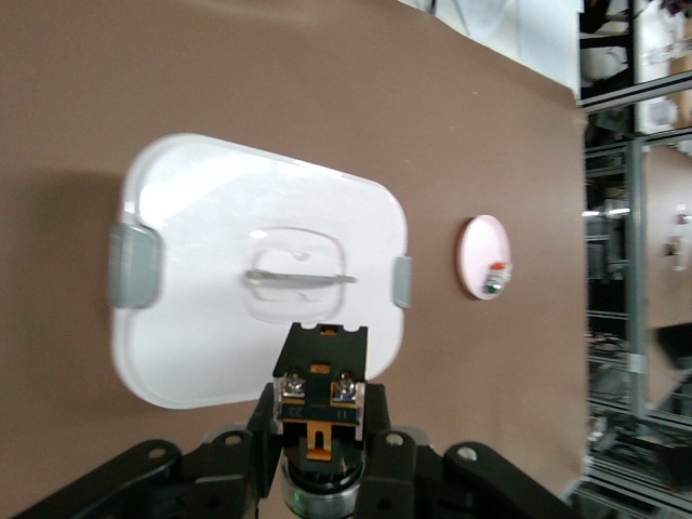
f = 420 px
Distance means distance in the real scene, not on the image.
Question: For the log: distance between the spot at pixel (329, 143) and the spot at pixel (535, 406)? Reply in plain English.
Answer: The spot at pixel (329, 143) and the spot at pixel (535, 406) sit about 0.899 m from each other.

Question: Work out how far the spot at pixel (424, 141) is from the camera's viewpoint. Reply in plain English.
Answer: The distance from the camera to the spot at pixel (424, 141) is 0.792 m.

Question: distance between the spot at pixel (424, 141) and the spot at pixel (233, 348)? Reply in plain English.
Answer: Measured point to point, the spot at pixel (424, 141) and the spot at pixel (233, 348) are 0.571 m apart.

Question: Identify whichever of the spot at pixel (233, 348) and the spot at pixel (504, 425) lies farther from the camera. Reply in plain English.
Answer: Of the spot at pixel (233, 348) and the spot at pixel (504, 425), the one farther from the camera is the spot at pixel (504, 425).

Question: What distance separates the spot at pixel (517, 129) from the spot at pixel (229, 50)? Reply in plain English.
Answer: The actual distance between the spot at pixel (517, 129) and the spot at pixel (229, 50) is close to 0.754 m.

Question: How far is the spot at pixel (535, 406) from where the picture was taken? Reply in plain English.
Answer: Along the camera's viewing axis, the spot at pixel (535, 406) is 1.107 m out.

